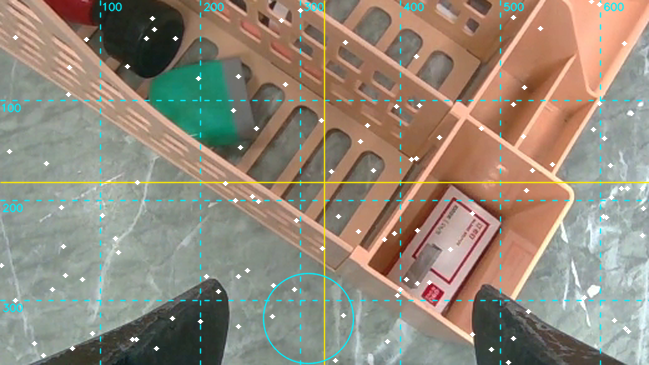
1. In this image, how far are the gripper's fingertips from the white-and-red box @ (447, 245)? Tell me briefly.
roughly 6.5 inches
